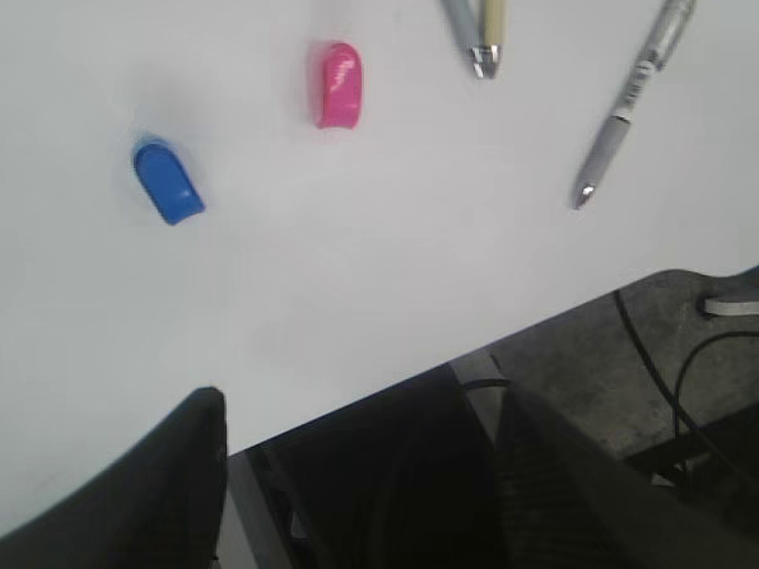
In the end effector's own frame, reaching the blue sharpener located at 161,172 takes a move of 84 millimeters left, 15 millimeters up and 160 millimeters forward.
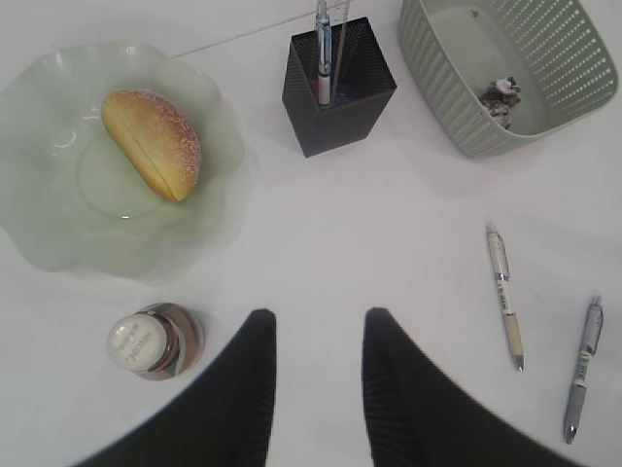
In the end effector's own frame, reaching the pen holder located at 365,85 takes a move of 47 millimeters right, 26 millimeters up and 374 millimeters forward.
